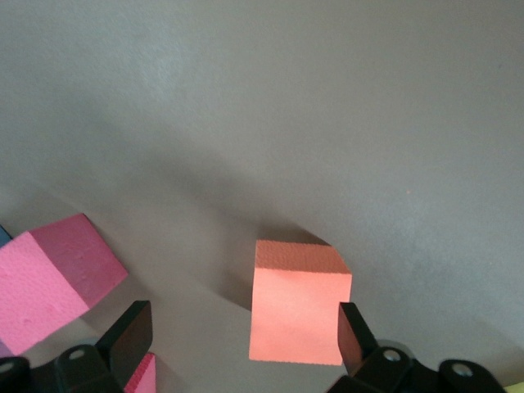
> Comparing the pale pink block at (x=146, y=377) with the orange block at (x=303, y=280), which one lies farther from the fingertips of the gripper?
The pale pink block.
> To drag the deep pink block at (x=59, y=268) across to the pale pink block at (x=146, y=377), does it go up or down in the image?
Down.
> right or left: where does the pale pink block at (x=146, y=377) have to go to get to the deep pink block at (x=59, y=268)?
Left.
